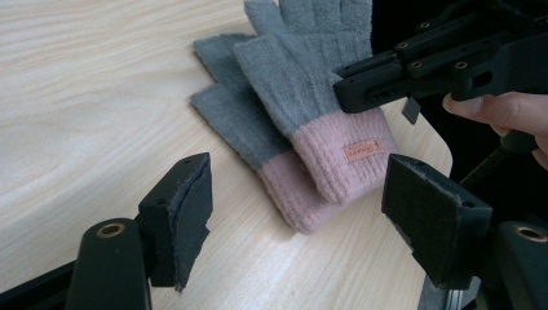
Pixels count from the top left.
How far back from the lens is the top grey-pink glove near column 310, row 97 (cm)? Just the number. 18
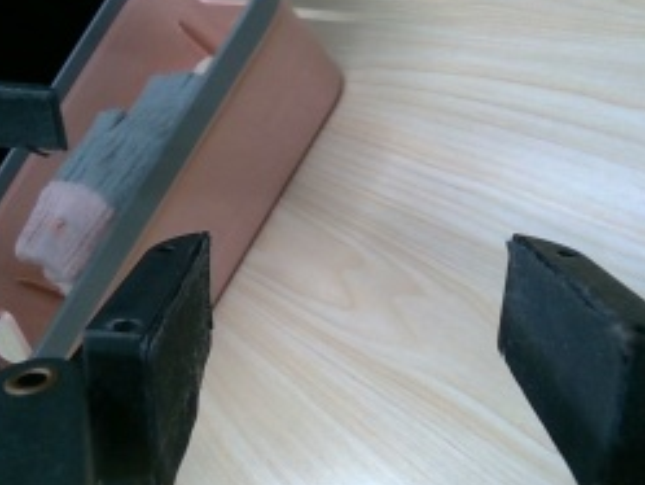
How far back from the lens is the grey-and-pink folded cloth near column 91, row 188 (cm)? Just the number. 33
